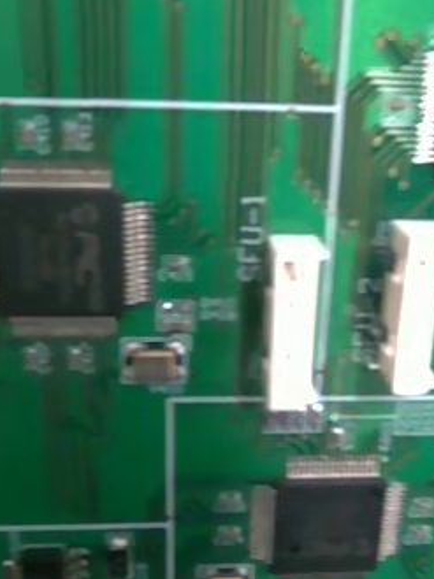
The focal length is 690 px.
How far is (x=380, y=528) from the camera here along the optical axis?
0.062 metres

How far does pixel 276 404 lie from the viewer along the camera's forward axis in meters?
0.052

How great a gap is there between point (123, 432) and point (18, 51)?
3.1 cm

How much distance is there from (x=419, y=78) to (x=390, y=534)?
40 mm

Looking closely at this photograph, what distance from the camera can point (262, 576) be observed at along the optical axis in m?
0.064

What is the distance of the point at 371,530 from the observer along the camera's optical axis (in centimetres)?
6.2

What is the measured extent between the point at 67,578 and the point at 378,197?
0.043 metres

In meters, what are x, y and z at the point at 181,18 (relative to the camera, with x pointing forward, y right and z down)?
(0.047, -0.002, -0.019)

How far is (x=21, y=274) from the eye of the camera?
0.052 meters

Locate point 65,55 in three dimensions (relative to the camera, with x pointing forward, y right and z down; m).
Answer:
(0.048, -0.010, -0.016)

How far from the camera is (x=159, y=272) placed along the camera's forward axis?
2.11 inches

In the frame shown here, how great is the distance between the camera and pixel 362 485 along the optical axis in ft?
0.195

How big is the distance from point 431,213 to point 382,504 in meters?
0.026

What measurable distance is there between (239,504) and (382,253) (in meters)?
0.026

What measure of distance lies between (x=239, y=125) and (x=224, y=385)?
0.069ft

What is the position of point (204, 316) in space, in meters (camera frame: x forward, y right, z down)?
(0.055, -0.001, 0.002)

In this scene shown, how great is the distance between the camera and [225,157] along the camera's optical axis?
0.051 meters

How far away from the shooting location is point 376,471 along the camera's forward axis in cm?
6.1
